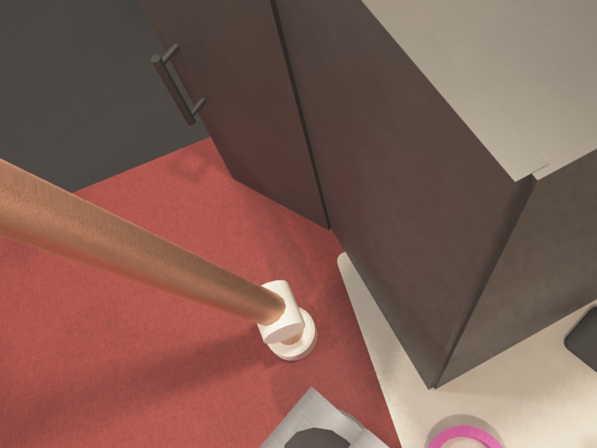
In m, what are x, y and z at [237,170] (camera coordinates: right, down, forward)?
(-0.094, -0.082, 0.810)

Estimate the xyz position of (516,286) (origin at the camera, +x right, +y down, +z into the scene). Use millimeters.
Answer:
(146, 42, 353)

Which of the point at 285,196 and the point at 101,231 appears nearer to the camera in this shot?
the point at 101,231

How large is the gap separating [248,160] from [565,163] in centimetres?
57.2

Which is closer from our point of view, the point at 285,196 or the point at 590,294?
the point at 590,294

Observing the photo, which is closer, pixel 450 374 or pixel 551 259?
pixel 551 259

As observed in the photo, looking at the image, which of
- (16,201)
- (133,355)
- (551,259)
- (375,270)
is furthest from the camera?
(133,355)

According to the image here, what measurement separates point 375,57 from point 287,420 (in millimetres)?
378

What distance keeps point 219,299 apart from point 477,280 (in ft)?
0.840

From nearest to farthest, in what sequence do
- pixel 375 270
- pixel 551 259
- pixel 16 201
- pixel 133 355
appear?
pixel 16 201 < pixel 551 259 < pixel 375 270 < pixel 133 355

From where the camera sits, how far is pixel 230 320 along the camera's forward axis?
0.760m

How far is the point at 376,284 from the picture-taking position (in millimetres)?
650

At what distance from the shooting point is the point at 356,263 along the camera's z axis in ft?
2.391

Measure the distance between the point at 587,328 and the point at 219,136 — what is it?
0.545m

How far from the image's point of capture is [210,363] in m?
0.738

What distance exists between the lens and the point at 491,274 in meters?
0.291

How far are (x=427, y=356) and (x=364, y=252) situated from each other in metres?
0.134

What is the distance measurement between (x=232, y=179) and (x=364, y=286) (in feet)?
0.929

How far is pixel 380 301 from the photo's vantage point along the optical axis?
2.263ft

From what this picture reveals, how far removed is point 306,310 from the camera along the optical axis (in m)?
0.749

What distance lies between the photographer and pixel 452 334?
0.413 m

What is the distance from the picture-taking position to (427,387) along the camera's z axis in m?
0.667

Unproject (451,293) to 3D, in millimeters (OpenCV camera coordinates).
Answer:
(103, 47, 355)
